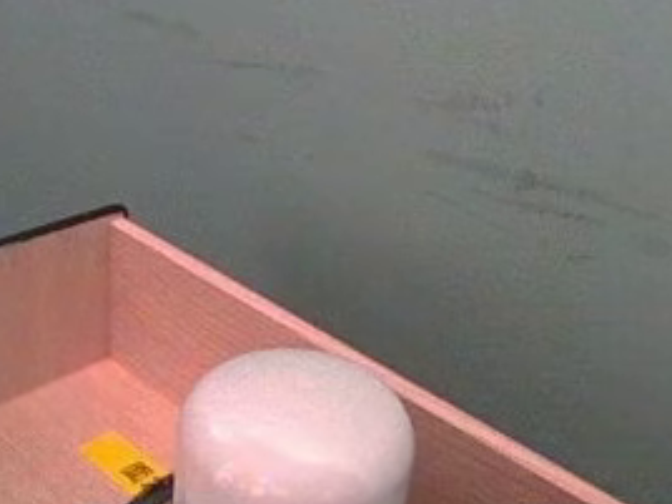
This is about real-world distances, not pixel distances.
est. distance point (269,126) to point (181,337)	4 inches
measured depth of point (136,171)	16 inches
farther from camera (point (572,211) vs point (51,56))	point (51,56)
